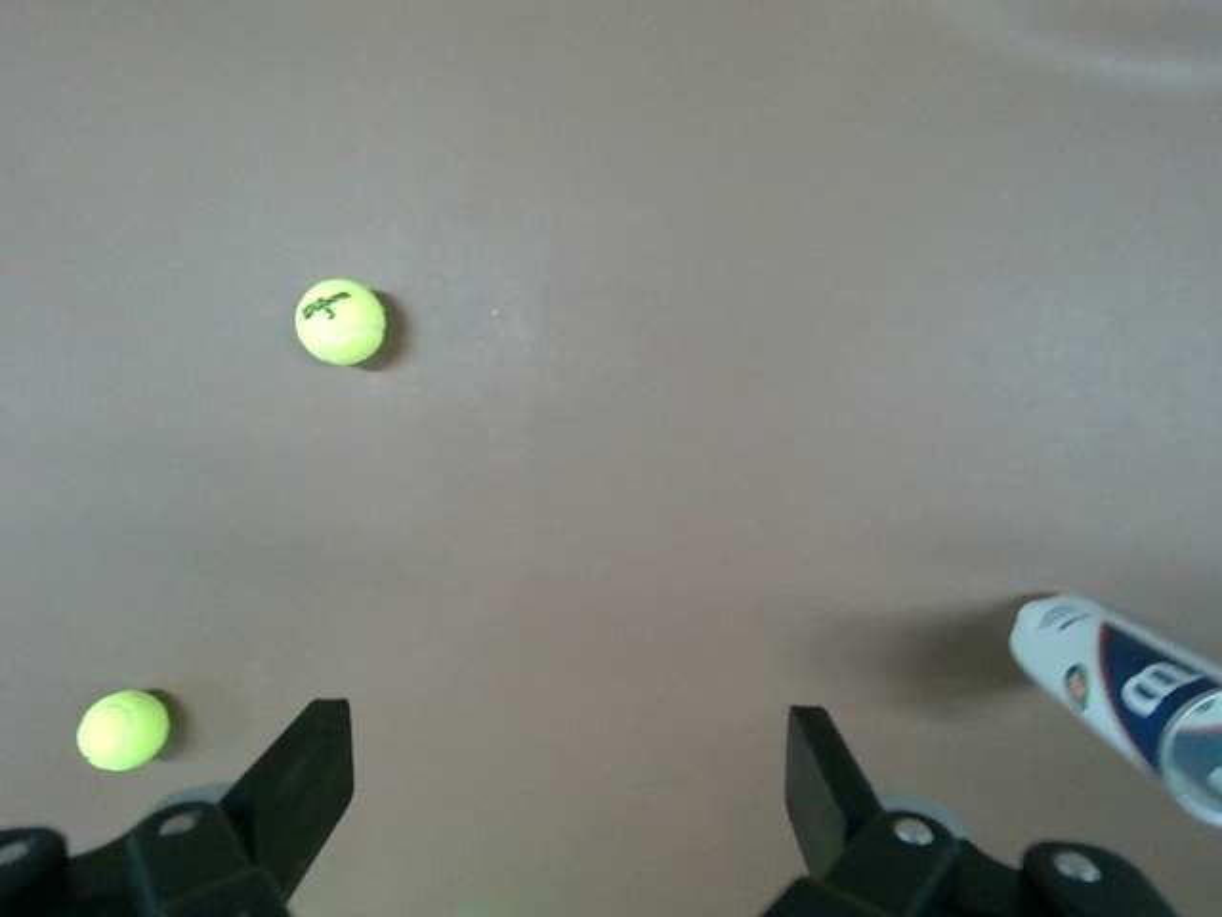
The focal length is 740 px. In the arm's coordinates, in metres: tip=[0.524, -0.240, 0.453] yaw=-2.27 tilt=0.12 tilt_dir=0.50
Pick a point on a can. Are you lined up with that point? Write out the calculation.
Can: at (1148, 696)
Spot straight below the gripper: (667, 515)
Gap right in the picture ≈ 0.279 m
Gap up in the picture ≈ -0.087 m
Picture right, in the arm's axes = (cos(yaw), sin(yaw)) = (cos(-2.27), sin(-2.27)) = (-0.644, -0.765)
Picture up, in the arm's axes = (-sin(yaw), cos(yaw)) = (0.765, -0.644)
Move = gap right * picture right + gap up * picture up = 0.279 * (-0.644, -0.765) + (-0.087) * (0.765, -0.644) = (-0.246, -0.157) m
New position = tip + move = (0.524, -0.240) + (-0.246, -0.157) = (0.278, -0.397) m
Distance to move = sqrt((-0.246)^2 + (-0.157)^2) = 0.292 m
Lined up (within 0.02 m)? 0.292 >= 0.02, so no
